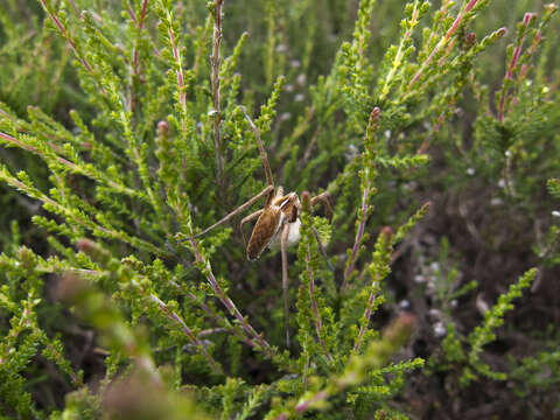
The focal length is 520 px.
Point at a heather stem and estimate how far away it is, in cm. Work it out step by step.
Position in the image: (231, 303)
Endpoints: (189, 239), (271, 357)
Size in pixels = sqrt((271 - 189)^2 + (357 - 239)^2) = 144 px
Physical size: about 2.7 cm
Distance = focal length * physical size / size in pixels = 520 * 2.7 / 144 = 9.8 cm
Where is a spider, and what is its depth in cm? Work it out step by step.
Position in the image: (273, 221)
Endpoints: (240, 106), (287, 344)
Size in pixels = sqrt((287 - 240)^2 + (344 - 106)^2) = 243 px
Physical size: about 5.0 cm
Distance = focal length * physical size / size in pixels = 520 * 5.0 / 243 = 10.7 cm
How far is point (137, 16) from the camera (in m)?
0.109
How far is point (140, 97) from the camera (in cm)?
11.8
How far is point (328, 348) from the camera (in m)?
0.096
